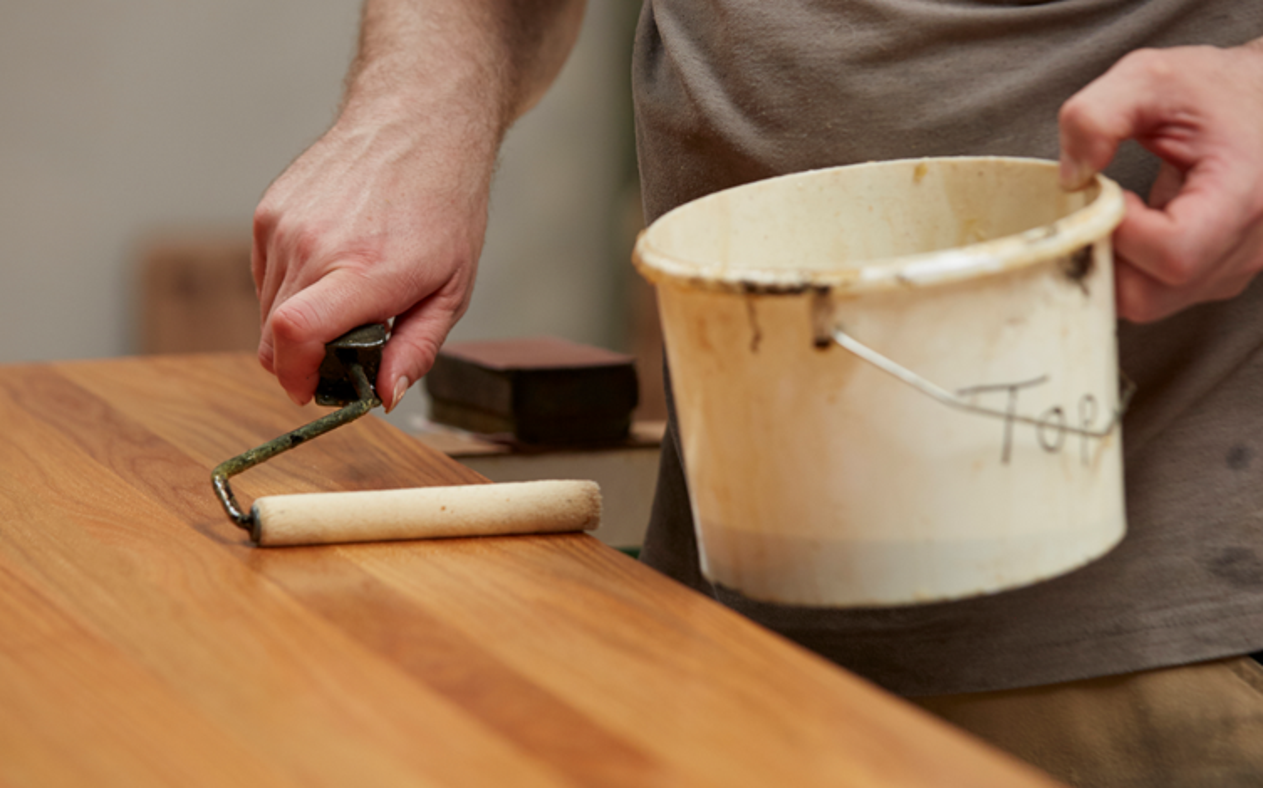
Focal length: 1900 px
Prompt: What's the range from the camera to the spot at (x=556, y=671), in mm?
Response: 790 millimeters

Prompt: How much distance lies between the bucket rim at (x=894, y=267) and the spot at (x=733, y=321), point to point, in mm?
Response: 74 millimeters

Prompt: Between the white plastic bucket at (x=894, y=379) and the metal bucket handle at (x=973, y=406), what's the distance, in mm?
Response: 35 millimeters

